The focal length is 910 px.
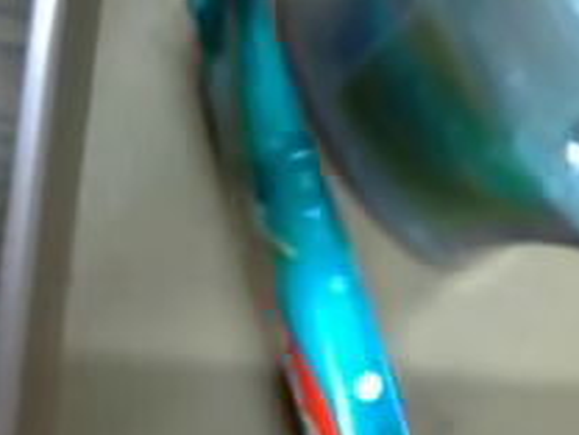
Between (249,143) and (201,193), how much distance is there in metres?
0.036

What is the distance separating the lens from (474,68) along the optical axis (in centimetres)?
12.4

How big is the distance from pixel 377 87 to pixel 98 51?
82 mm

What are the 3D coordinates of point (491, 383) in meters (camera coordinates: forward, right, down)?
(0.227, 0.052, 0.043)

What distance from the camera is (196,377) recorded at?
21.6 cm

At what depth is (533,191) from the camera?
128 mm

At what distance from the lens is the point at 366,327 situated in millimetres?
181

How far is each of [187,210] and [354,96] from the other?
61mm

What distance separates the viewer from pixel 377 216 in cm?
21.2

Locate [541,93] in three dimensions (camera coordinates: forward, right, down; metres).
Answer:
(0.115, 0.033, -0.016)

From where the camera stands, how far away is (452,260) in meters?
0.213

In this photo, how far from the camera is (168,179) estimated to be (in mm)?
219

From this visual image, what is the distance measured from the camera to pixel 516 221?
14.6cm

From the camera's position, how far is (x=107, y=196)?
0.217 metres

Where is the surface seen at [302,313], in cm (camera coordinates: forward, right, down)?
(18.1, 0.3, 1.9)
